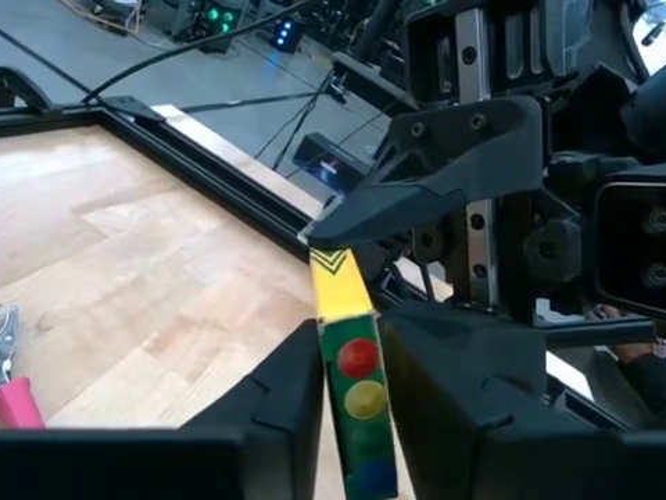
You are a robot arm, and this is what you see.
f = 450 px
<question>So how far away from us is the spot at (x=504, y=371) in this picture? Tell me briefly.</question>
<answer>In this image, the depth of the spot at (x=504, y=371) is roughly 0.161 m.</answer>
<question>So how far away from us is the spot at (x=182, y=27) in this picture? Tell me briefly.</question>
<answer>In this image, the depth of the spot at (x=182, y=27) is roughly 4.259 m.</answer>
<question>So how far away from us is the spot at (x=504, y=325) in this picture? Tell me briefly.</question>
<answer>In this image, the depth of the spot at (x=504, y=325) is roughly 0.163 m.</answer>
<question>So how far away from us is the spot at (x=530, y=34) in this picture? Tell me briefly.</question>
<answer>In this image, the depth of the spot at (x=530, y=34) is roughly 0.157 m.</answer>
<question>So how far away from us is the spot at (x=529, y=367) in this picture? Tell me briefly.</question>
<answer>In this image, the depth of the spot at (x=529, y=367) is roughly 0.162 m.</answer>
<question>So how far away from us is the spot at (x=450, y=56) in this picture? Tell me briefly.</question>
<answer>In this image, the depth of the spot at (x=450, y=56) is roughly 0.185 m.</answer>
